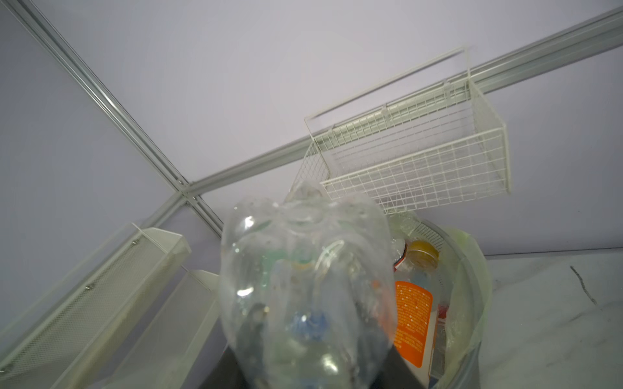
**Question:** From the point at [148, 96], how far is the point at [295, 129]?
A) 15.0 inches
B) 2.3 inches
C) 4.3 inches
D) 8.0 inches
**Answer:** A)

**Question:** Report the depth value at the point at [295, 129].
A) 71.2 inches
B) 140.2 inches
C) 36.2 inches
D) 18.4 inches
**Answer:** D)

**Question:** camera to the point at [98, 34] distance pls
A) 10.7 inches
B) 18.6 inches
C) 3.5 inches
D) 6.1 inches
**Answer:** B)

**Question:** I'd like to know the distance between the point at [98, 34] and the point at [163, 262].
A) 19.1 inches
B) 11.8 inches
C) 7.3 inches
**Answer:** A)

